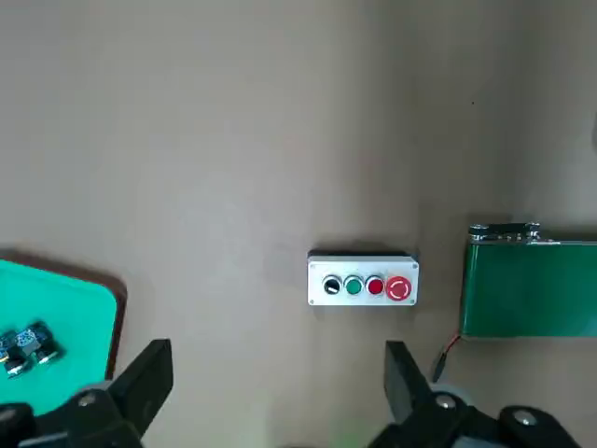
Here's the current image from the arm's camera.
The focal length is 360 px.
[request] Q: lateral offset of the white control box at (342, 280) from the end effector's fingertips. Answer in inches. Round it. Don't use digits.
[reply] right by three inches
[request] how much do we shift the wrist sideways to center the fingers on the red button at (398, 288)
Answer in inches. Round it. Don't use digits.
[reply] right by six inches
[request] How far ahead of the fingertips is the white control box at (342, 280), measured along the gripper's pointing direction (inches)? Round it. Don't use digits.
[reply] sixteen inches
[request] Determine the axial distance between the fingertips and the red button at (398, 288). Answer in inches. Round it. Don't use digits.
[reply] fifteen inches
